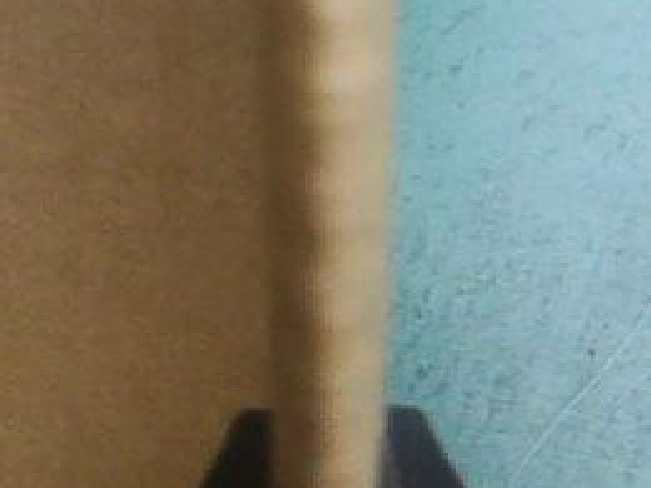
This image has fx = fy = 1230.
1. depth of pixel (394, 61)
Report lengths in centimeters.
41.7 cm
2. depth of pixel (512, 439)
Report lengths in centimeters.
37.7 cm
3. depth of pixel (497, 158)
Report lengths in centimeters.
40.4 cm
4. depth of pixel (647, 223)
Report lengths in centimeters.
39.3 cm
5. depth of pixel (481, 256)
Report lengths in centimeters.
39.5 cm
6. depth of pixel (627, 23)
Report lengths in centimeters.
41.5 cm
